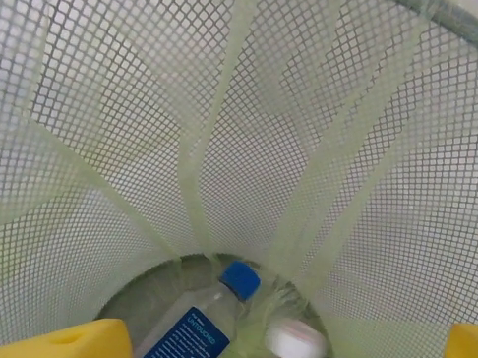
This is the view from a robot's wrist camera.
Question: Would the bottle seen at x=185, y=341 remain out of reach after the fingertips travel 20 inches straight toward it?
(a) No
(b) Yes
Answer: (a)

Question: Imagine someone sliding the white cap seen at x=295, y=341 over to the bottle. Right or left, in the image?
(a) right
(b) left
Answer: (b)

